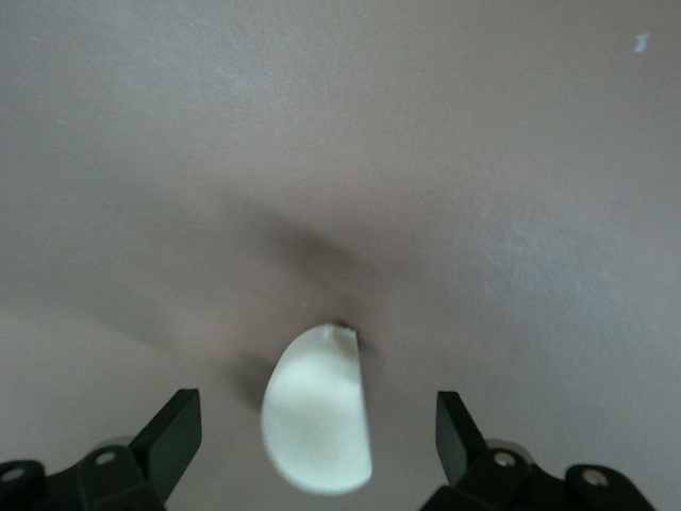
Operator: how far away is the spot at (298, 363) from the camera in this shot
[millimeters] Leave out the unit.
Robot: 168
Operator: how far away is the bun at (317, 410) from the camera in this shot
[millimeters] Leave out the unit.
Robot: 162
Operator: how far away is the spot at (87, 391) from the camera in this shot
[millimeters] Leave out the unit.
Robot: 197
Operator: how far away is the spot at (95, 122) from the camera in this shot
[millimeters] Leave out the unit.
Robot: 168
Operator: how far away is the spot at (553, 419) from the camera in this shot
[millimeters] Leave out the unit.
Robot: 208
